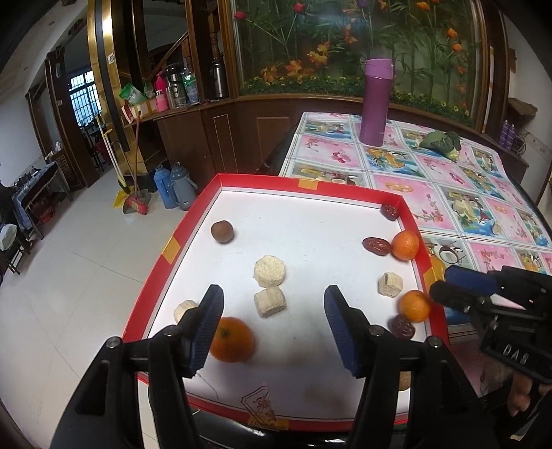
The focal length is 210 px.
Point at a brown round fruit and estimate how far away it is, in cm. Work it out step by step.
Pixel: (222, 231)
Endpoints: (217, 221), (228, 242)
Span in pixels = √((228 − 217)² + (242 − 221)²) = 24 px
Actual span ≈ 2.5 cm
Distance = focal length × actual span ÷ span in pixels = 210 × 2.5 ÷ 24 = 21.9 cm
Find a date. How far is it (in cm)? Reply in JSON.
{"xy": [376, 246], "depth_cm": 20.9}
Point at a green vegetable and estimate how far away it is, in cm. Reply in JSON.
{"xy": [443, 143], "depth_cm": 40.4}
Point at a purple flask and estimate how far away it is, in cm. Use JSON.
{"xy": [375, 100], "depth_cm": 37.0}
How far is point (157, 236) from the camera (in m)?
1.388
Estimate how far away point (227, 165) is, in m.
1.516
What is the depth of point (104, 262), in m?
1.229
